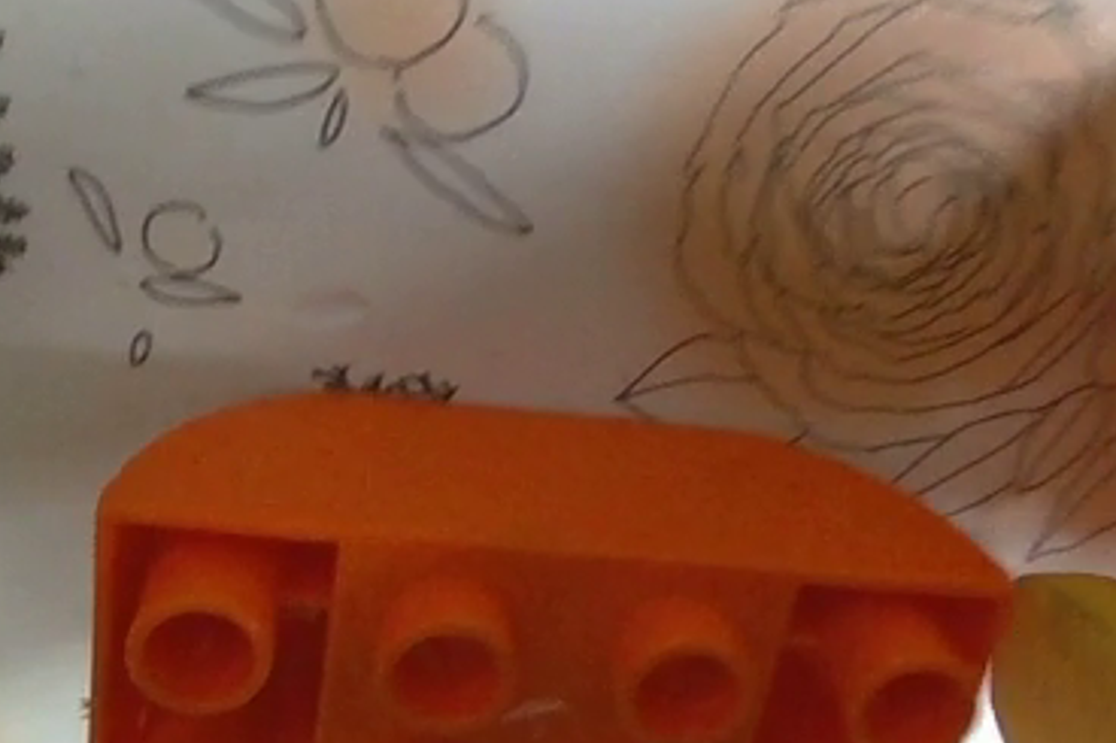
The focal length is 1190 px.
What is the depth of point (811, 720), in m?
0.09
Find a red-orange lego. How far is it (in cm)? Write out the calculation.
Position in the image: (529, 671)
Edges: (91, 634), (974, 698)
Size in pixels = √((974 − 91)² + (698 − 634)²) = 885 px
Real size ≈ 6.3 cm
Depth = focal length × real size / size in pixels = 1190 × 6.3 / 885 = 8.5 cm
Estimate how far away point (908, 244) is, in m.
0.09
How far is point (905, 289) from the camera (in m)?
0.10
